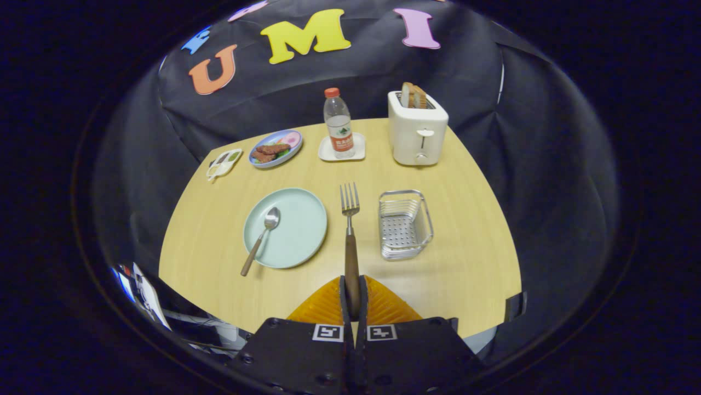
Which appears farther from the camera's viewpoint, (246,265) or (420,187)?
(420,187)

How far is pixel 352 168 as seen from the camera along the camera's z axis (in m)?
0.46

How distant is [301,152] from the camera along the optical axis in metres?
0.54

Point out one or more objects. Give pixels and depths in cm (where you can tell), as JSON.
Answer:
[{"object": "round table", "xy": [465, 263], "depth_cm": 27.1}, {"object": "pale green plate", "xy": [299, 231], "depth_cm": 36.2}, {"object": "wire cutlery holder", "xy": [404, 223]}, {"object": "spoon", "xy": [261, 237], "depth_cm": 33.6}, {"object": "white toaster", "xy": [418, 131], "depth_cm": 32.8}, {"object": "small white dish", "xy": [223, 163], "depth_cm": 55.3}]

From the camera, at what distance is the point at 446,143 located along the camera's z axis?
0.48m

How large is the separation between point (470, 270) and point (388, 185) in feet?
0.94

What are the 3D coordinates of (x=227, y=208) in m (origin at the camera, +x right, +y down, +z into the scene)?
(-0.394, 0.024, 0.435)

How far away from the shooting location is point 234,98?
0.55m

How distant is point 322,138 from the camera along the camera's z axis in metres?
0.57

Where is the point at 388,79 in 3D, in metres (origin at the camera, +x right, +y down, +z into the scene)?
(0.132, -0.571, 0.541)

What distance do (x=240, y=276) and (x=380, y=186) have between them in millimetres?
415

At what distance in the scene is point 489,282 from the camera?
23.0 centimetres

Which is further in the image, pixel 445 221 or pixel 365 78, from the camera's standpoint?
pixel 365 78

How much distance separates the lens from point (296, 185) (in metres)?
0.45

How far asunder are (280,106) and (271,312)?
33.96 inches

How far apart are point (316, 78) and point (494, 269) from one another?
908 mm

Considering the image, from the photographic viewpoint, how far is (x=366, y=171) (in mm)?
449

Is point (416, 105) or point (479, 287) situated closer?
point (479, 287)
